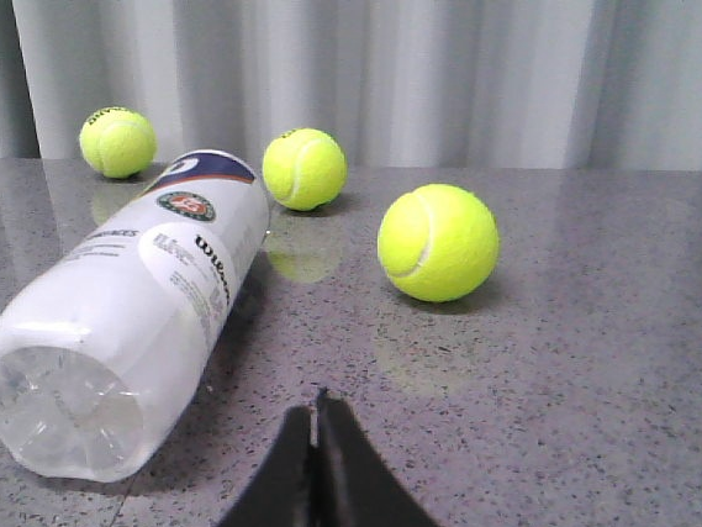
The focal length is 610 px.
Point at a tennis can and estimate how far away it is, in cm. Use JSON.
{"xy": [125, 321], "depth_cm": 20.5}
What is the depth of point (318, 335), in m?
0.320
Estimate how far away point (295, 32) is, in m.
0.599
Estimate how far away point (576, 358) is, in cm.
29.8
